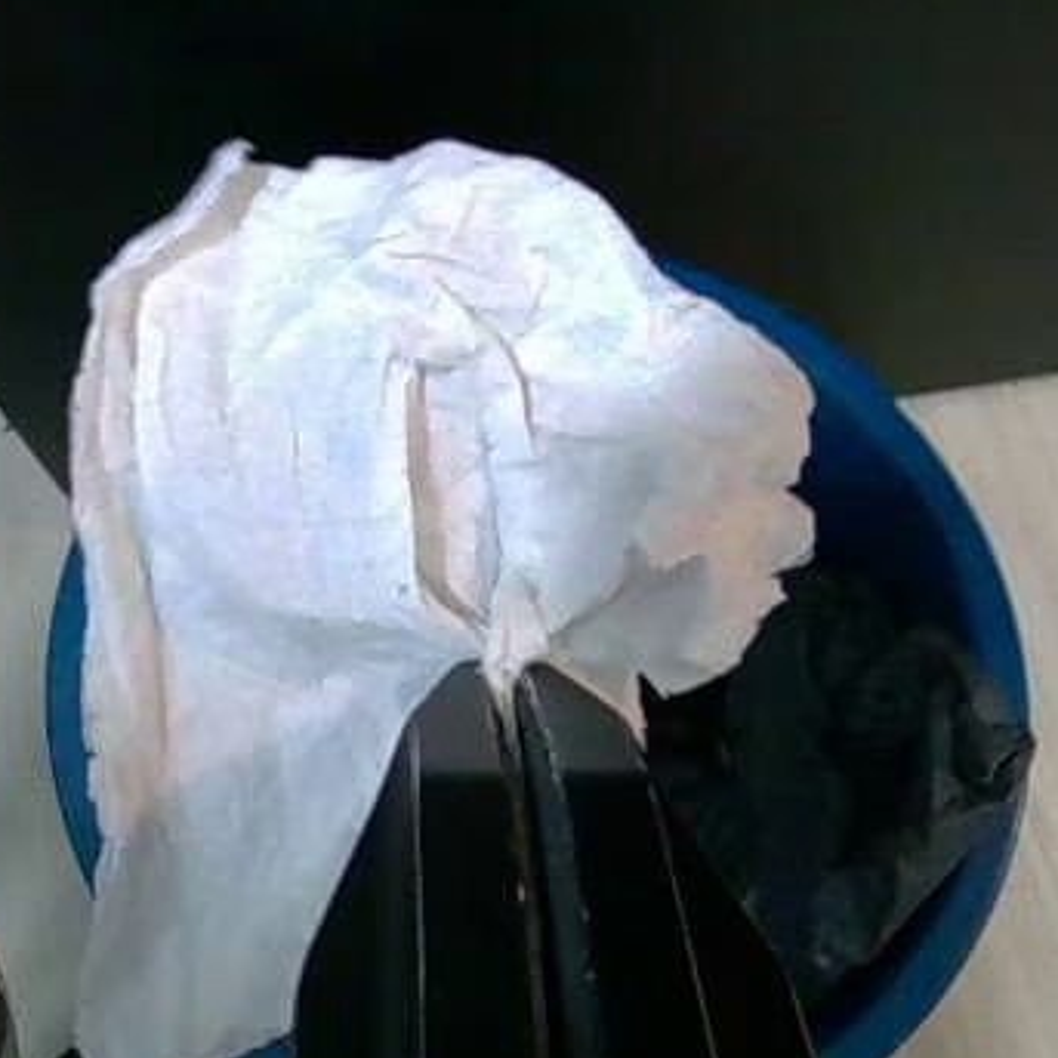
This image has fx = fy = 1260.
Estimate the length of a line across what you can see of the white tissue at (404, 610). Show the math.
Real size ≈ 8.0 cm
Edges: (92, 614), (771, 606)
Apparent size = sqrt((771 - 92)^2 + (614 - 606)^2) = 679 px
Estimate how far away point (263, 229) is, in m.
0.143
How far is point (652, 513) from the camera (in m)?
0.119
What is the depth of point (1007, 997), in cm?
57.3
